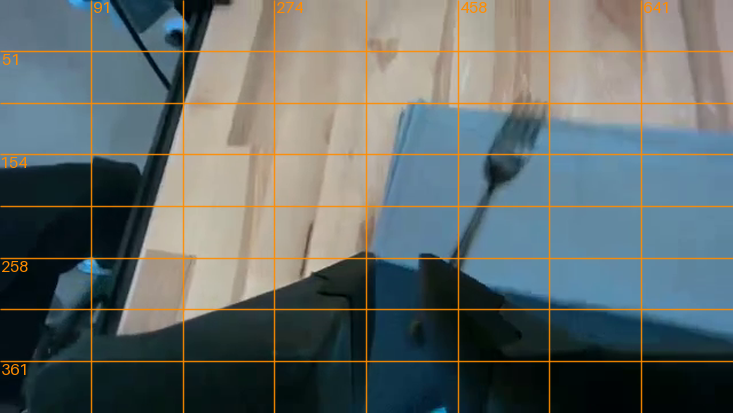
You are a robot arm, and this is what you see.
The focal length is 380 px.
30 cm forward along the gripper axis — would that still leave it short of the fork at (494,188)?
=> Nope
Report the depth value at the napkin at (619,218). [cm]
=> 22.8
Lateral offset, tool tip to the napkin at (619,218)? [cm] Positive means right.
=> 14.7
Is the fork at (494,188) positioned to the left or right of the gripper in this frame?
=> right
